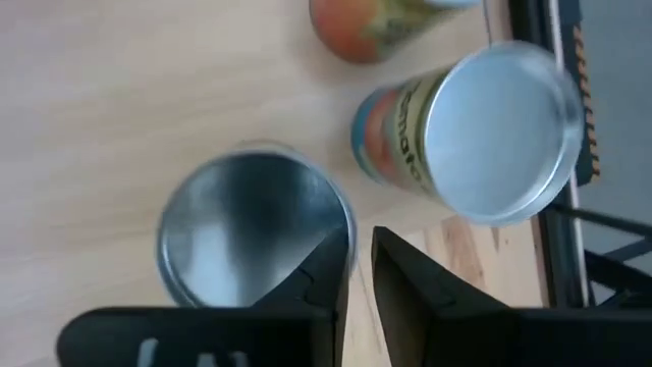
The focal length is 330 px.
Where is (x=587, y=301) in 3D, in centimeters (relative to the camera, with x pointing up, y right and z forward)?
(-10.3, 23.0, 29.4)

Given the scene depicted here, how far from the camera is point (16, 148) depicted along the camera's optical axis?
0.18m

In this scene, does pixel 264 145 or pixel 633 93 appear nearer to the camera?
pixel 264 145

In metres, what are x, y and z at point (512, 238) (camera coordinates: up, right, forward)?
(-0.047, 0.162, 0.293)

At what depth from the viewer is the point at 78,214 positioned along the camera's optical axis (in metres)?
0.19

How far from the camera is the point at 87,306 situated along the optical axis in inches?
7.79

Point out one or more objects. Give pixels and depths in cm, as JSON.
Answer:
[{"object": "tomato can", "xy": [479, 126], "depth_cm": 12.0}]

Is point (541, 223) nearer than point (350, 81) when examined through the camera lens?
No

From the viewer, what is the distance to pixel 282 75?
200mm

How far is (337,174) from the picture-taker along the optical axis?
0.706 ft

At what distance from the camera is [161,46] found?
18.5 centimetres

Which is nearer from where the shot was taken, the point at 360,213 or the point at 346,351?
the point at 360,213

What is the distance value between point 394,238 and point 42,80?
0.673 feet

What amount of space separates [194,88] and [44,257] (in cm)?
13.1

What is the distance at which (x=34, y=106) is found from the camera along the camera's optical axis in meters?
0.18

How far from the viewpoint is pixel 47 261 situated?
0.624 ft

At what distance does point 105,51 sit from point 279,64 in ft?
0.31

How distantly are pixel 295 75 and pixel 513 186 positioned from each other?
136 mm
